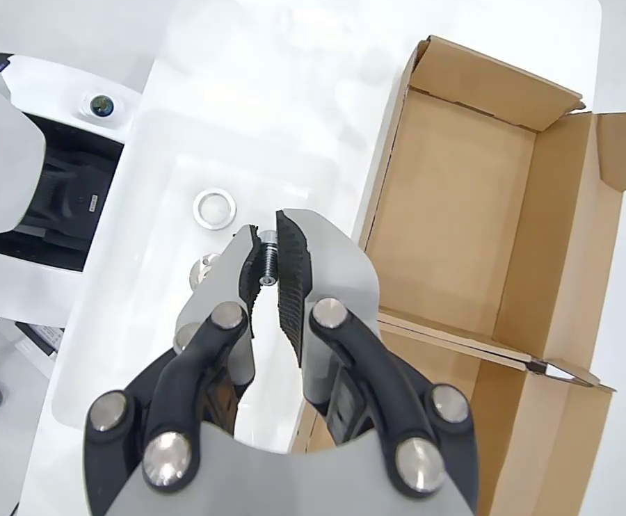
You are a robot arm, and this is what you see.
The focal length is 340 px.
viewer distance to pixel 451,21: 17.0 inches.
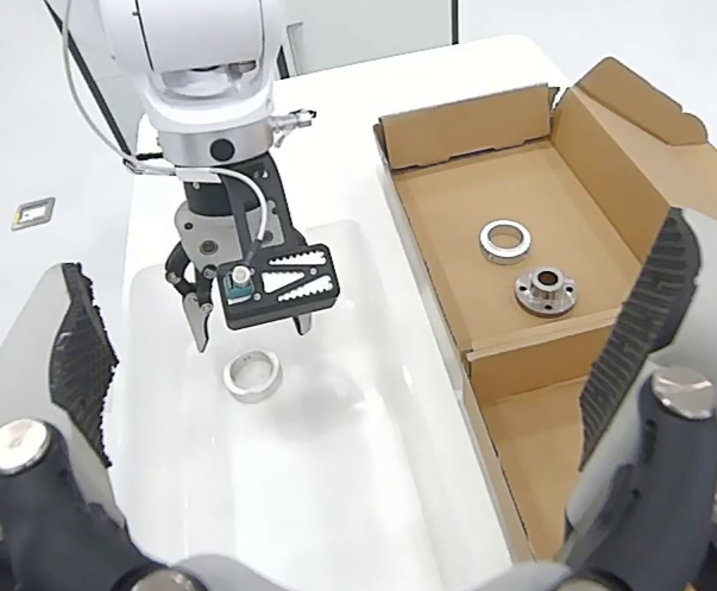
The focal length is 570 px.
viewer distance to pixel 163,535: 17.6 inches.
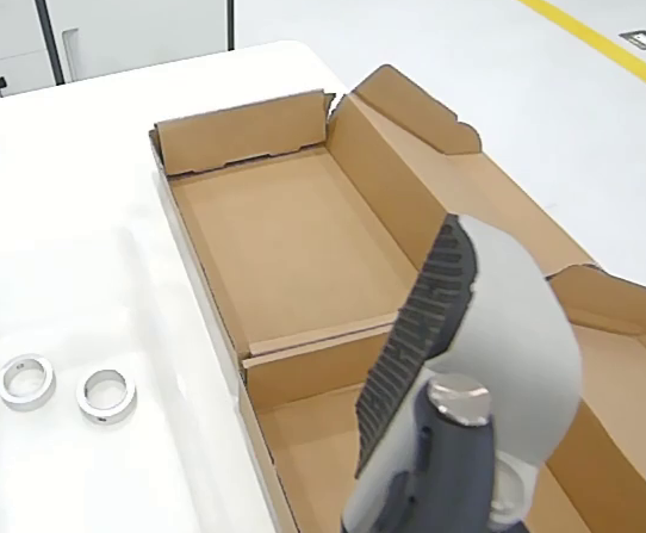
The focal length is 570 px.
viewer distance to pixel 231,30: 44.5 inches.
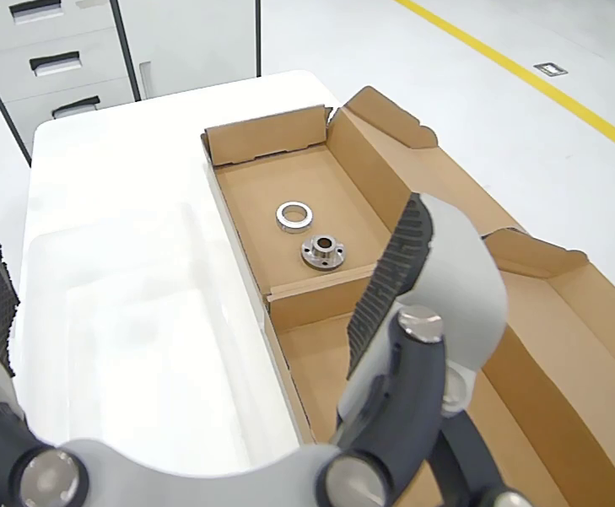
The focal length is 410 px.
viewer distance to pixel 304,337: 19.0 inches.
